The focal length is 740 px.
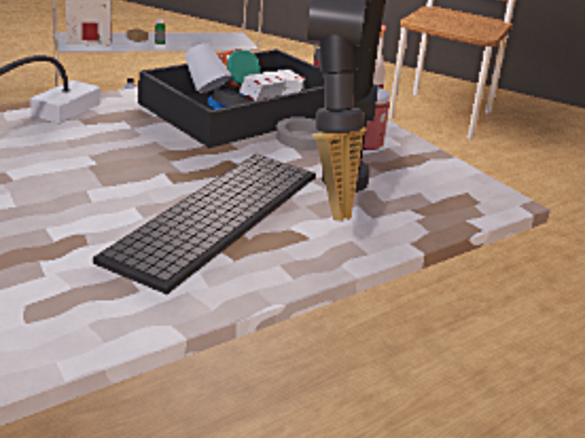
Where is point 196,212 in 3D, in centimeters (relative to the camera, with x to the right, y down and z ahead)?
(-15.3, -1.2, 119.5)

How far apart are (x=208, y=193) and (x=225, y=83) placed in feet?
1.379

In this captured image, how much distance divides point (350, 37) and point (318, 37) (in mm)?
43

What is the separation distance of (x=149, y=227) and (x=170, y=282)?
144 millimetres

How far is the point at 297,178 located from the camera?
4.342 ft

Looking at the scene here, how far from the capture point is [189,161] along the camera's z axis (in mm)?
1383

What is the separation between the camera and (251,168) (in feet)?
4.417

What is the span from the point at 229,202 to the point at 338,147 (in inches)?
10.95

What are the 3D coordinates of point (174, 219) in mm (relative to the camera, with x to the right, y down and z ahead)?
(-182, -2, 1170)

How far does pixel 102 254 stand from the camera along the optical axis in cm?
107.3

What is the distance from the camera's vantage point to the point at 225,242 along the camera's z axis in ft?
3.712

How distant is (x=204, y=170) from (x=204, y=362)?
686 millimetres

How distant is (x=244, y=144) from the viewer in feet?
4.816

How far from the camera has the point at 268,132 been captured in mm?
1525

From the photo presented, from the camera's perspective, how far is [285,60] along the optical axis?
176.7 cm

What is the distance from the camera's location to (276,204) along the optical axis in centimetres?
124.8

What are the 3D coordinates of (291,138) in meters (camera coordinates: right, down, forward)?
(-0.003, -0.160, 1.466)
